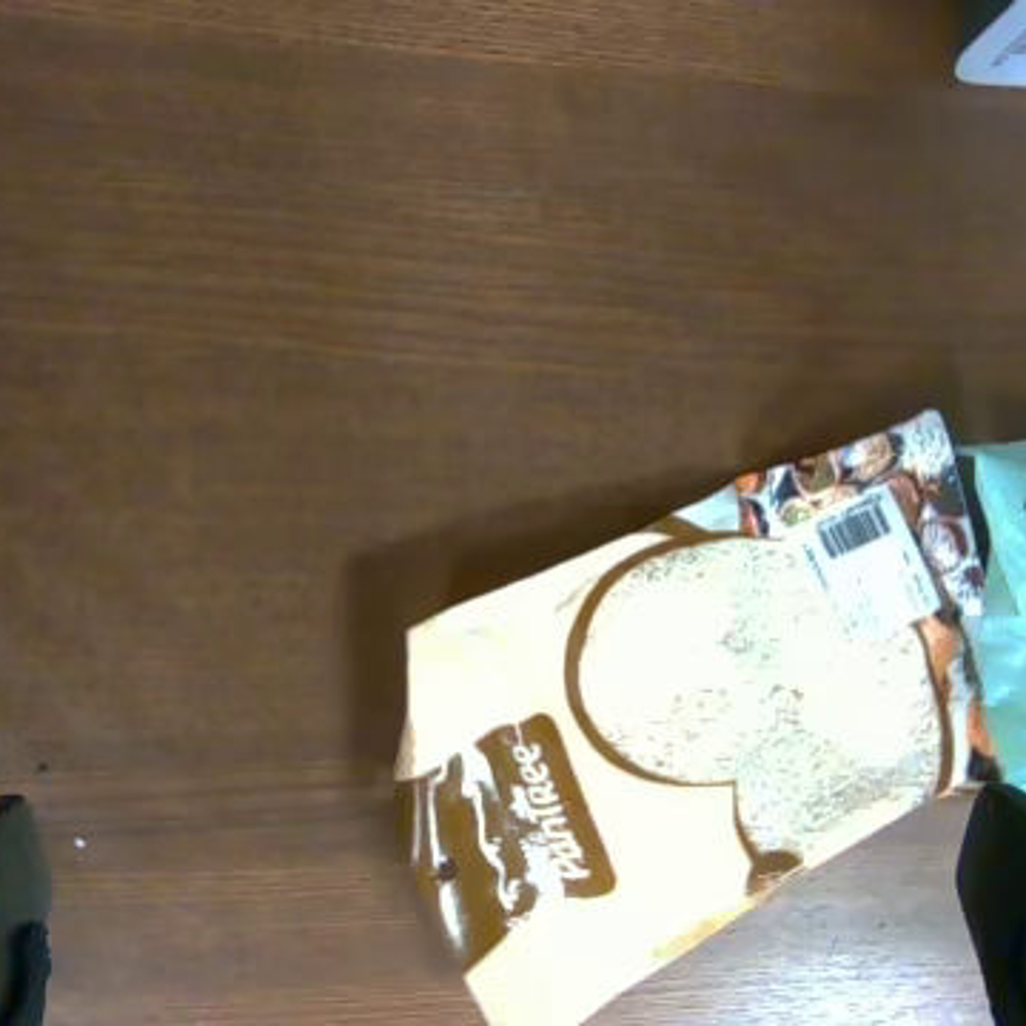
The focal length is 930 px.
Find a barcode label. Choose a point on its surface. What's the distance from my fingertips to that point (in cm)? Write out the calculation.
Where the fingertips would meet: pixel (501, 842), depth ≈ 9.5 cm
Barcode label: pixel (859, 542), depth ≈ 33.2 cm
Ahead = object depth - fingertip depth = 33.2 - 9.5 = 23.7 cm
Right of the fingertips ≈ 12.6 cm
Down from the fingertips ≈ -2.4 cm
Distance = √(ahead² + right² + down²) = √(23.7² + 12.6² + (-2.4)²) = 26.9 cm
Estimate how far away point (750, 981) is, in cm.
35.2
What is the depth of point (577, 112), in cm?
32.5
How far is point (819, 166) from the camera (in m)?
0.339
